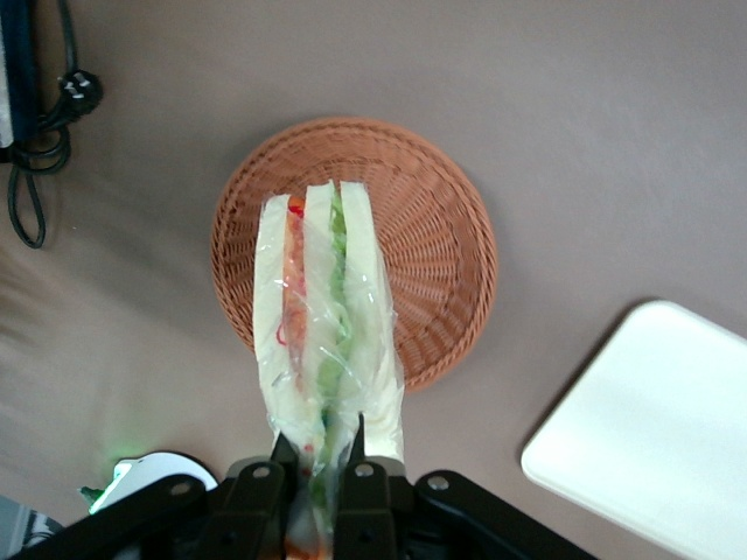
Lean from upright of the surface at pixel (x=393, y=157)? 34°
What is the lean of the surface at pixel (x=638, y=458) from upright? 89°
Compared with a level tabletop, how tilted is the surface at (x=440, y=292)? 1°
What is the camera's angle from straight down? 21°
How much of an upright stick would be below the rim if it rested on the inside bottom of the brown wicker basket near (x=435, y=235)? 4.3 cm
